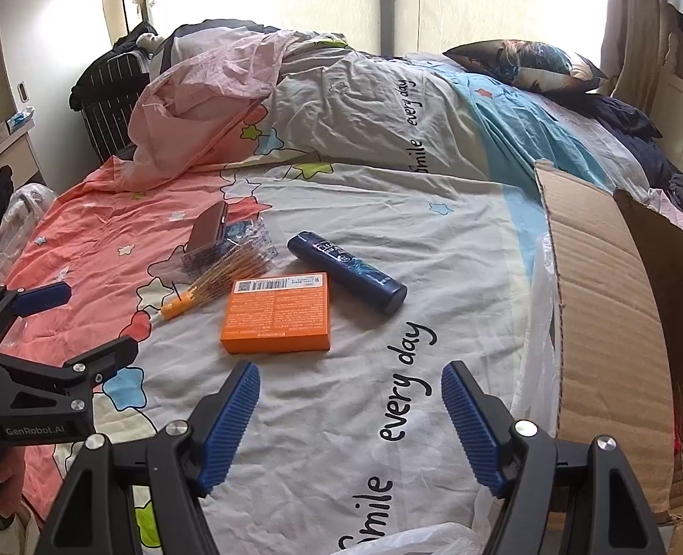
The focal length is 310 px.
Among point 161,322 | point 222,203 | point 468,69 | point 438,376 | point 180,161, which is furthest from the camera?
point 468,69

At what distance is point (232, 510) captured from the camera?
0.18 meters

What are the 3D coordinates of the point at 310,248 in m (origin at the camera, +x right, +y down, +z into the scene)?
(-0.033, -0.030, 0.319)

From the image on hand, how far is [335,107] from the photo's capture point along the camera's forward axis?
0.46 m

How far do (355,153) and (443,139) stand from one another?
0.15m

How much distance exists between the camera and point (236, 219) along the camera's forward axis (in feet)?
1.35

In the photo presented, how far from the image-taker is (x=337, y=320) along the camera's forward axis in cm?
29.2

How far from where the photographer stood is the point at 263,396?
0.24 metres

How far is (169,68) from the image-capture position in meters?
0.46

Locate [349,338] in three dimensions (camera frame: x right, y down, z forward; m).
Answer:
(0.007, 0.056, 0.277)

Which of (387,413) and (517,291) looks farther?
(517,291)

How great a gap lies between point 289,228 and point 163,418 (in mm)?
269

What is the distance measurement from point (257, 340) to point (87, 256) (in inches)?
15.35

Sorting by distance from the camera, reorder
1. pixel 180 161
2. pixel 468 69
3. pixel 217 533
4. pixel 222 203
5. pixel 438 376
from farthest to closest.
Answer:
pixel 468 69, pixel 180 161, pixel 222 203, pixel 438 376, pixel 217 533

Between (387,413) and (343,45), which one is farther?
(343,45)

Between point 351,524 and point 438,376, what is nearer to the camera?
point 351,524

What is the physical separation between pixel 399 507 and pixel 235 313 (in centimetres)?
22.0

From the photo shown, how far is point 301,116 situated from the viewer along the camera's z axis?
475 mm

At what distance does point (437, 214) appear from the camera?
0.40 m

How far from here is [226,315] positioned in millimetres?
275

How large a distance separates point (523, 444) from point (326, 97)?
0.55 meters

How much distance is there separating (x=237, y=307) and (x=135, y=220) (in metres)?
0.31

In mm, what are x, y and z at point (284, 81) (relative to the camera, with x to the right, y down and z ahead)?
(-109, -370, 489)
